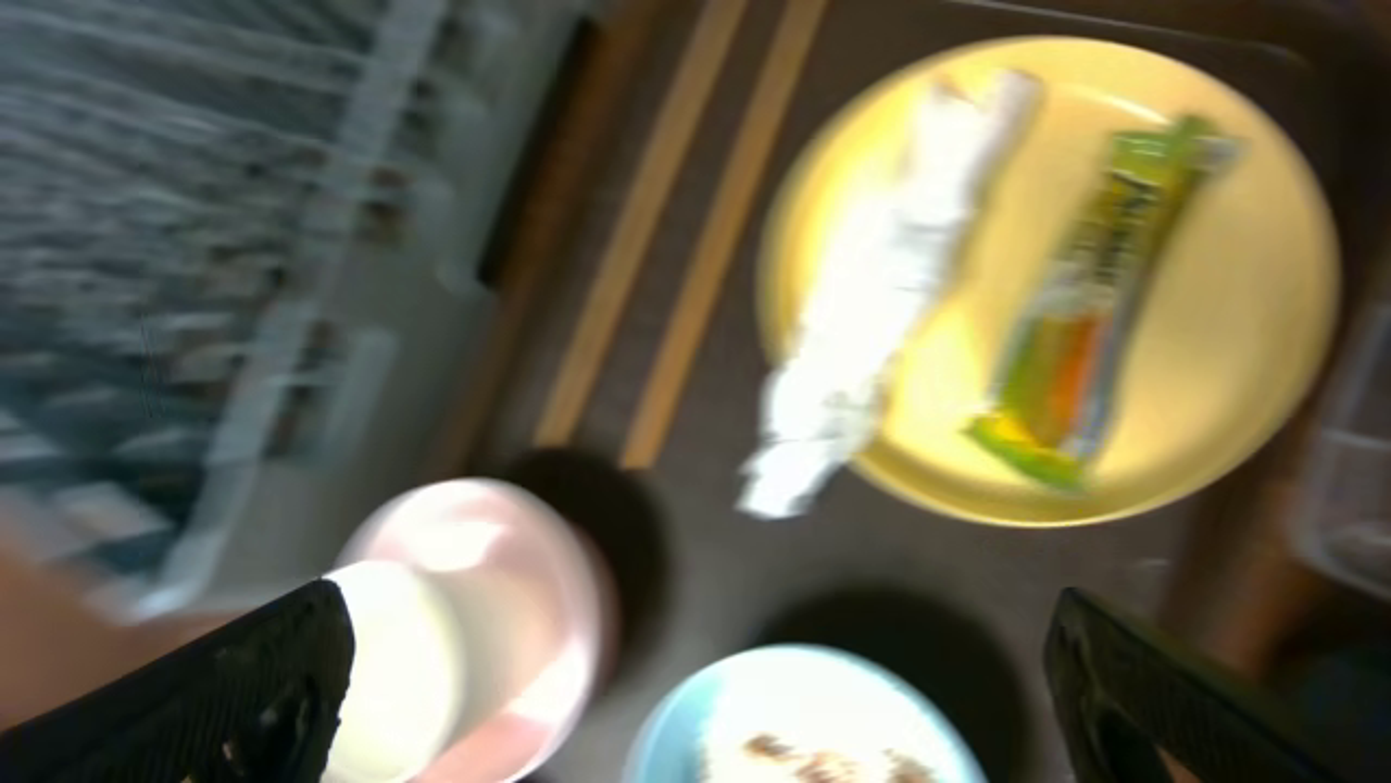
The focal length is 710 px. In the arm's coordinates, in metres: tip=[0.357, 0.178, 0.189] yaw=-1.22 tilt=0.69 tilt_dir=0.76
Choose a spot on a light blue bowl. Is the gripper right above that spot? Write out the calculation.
Light blue bowl: at (674, 716)
Going straight down, the gripper lands at: (847, 571)
Error right in the image ≈ -0.057 m
Error up in the image ≈ -0.049 m
Image right, in the arm's axes = (cos(yaw), sin(yaw)) = (cos(-1.22), sin(-1.22)) = (0.344, -0.939)
Image up, in the arm's axes = (-sin(yaw), cos(yaw)) = (0.939, 0.344)
Move = error right · image right + error up · image up = -0.057 · (0.344, -0.939) + (-0.049) · (0.939, 0.344) = (-0.066, 0.037) m
New position = tip + move = (0.357, 0.178) + (-0.066, 0.037) = (0.291, 0.215) m
Length of the move = √((-0.066)² + 0.037²) = 0.076 m
Lined up (within 0.02 m)? 0.076 ≥ 0.02, so no
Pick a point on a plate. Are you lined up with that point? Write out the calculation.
Plate: at (1233, 329)
Going straight down, the gripper lands at: (847, 571)
Error right in the image ≈ 0.135 m
Error up in the image ≈ 0.084 m
Image right, in the arm's axes = (cos(yaw), sin(yaw)) = (cos(-1.22), sin(-1.22)) = (0.344, -0.939)
Image up, in the arm's axes = (-sin(yaw), cos(yaw)) = (0.939, 0.344)
Move = error right · image right + error up · image up = 0.135 · (0.344, -0.939) + 0.084 · (0.939, 0.344) = (0.125, -0.098) m
New position = tip + move = (0.357, 0.178) + (0.125, -0.098) = (0.482, 0.080) m
Length of the move = √(0.125² + (-0.098)²) = 0.159 m
Lined up (within 0.02 m)? 0.159 ≥ 0.02, so no
